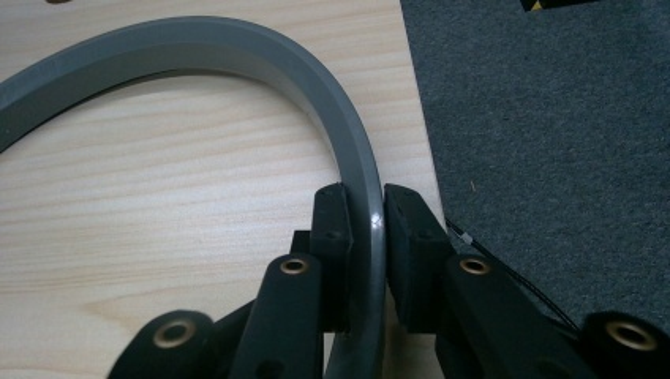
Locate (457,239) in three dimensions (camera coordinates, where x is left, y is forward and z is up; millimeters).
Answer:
(-280, 779, -115)

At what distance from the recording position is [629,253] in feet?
2.323

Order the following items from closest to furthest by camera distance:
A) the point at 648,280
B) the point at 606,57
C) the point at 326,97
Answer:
1. the point at 326,97
2. the point at 648,280
3. the point at 606,57

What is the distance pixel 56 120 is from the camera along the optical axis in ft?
0.650

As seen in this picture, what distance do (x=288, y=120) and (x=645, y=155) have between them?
0.976 m

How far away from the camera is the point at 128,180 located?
0.166 m

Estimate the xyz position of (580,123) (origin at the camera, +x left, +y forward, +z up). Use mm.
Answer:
(-621, 857, 163)

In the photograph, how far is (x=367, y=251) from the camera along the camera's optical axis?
0.091 metres

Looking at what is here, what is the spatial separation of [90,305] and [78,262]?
0.074ft

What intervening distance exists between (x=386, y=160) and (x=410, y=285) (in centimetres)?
8.0

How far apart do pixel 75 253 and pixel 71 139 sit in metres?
0.073

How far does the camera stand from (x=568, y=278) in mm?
707

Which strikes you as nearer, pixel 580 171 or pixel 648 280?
pixel 648 280

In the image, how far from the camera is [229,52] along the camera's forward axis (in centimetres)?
17.2

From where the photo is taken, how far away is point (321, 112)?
0.423 ft

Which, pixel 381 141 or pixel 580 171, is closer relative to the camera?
pixel 381 141

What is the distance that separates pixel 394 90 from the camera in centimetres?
16.6
